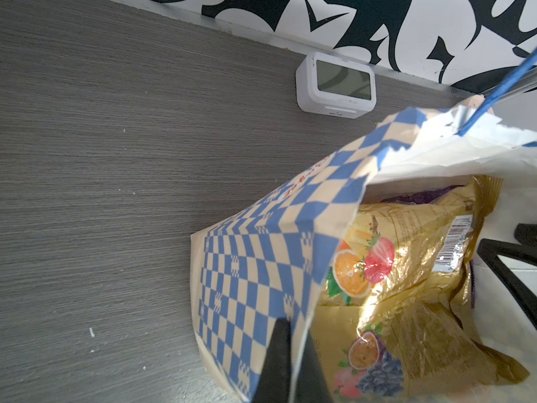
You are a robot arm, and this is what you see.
If a depth image from this camera shows near things brighter, would the white digital clock seen at column 335, row 82 appear brighter than the large gold snack packet seen at column 395, row 334? -> No.
Suppose a robot must pull the large gold snack packet seen at column 395, row 334, not push it, so it ends up further off-centre in the image. Which side of the large gold snack packet seen at column 395, row 334 should the gripper hold, left or right? -> Right.
